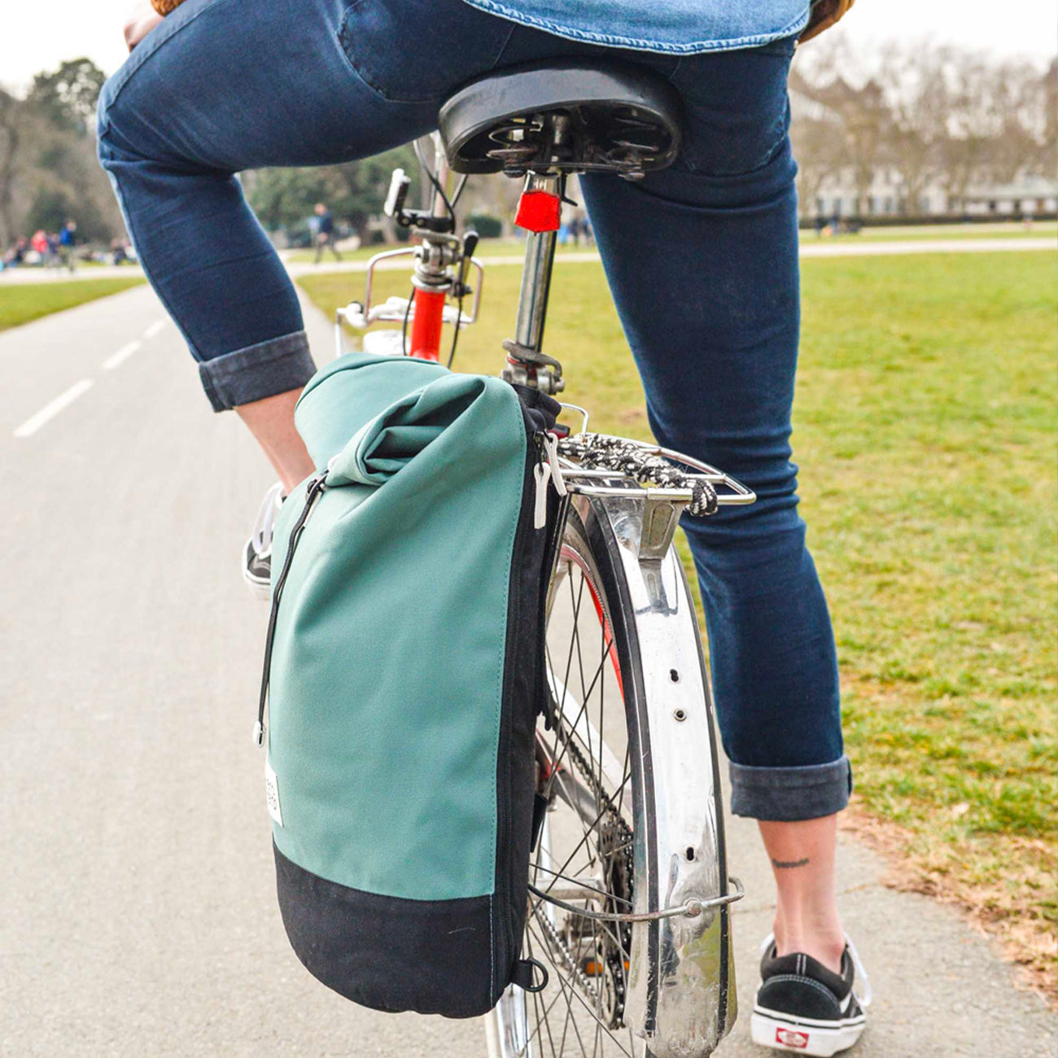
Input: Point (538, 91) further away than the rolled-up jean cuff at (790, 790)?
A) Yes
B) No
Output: B
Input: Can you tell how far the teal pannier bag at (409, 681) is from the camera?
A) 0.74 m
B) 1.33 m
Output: B
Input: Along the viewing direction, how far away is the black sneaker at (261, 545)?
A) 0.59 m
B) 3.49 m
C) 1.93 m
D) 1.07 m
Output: C
